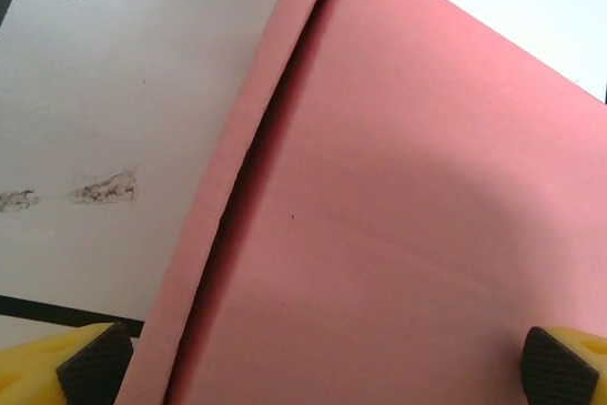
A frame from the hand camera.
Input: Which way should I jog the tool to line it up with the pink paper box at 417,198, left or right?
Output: right
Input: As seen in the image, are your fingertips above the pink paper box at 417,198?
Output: no
